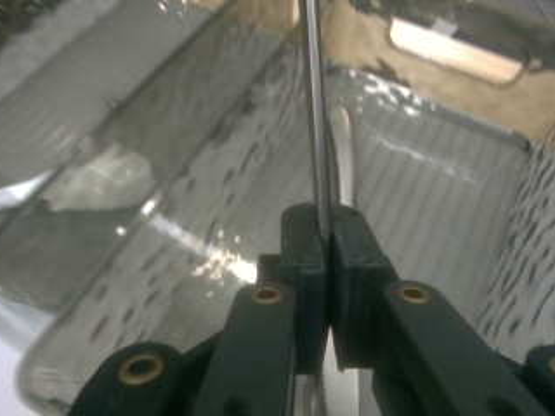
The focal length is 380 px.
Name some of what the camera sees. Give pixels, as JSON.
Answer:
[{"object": "thin metal utensil", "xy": [313, 103]}]

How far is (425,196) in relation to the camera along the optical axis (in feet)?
0.764

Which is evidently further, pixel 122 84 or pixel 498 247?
pixel 122 84

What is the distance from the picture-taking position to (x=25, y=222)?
0.504 ft

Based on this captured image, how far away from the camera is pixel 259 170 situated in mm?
236

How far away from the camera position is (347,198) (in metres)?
0.226

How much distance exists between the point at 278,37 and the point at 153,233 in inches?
7.25

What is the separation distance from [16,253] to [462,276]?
21.9 cm

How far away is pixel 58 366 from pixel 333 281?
10.4 cm

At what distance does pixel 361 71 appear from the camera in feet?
0.912

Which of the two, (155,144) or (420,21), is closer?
(155,144)

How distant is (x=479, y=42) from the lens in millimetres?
218

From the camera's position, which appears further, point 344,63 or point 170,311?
point 344,63

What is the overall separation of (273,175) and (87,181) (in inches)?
4.23

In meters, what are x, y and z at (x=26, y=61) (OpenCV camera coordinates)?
(-0.181, -0.106, 0.275)

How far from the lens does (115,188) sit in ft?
0.631

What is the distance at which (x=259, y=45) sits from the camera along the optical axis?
255 mm

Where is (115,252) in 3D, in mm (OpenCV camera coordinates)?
(-60, 16, 141)
